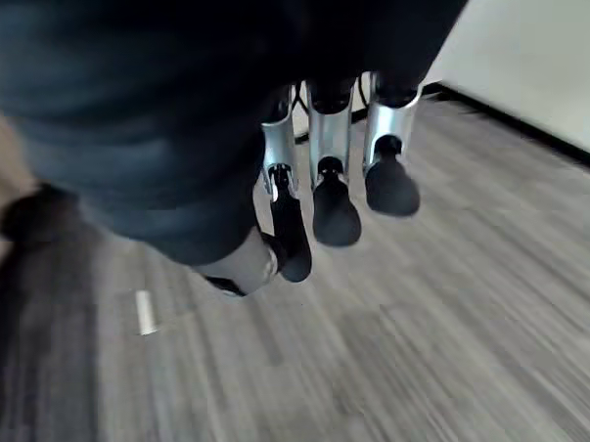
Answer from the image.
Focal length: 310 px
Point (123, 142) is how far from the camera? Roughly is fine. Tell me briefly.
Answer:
The camera is separated from point (123, 142) by 2 inches.
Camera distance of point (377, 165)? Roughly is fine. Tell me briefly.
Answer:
The estimated depth of point (377, 165) from the camera is 5 inches.
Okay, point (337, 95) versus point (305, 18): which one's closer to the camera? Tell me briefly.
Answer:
Between point (337, 95) and point (305, 18), the one more in the foreground is point (305, 18).
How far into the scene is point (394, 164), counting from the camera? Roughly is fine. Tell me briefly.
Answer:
Along the camera's viewing axis, point (394, 164) is 5 inches out.
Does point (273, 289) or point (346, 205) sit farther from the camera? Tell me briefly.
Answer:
Between point (273, 289) and point (346, 205), the greater distance from the camera belongs to point (273, 289).
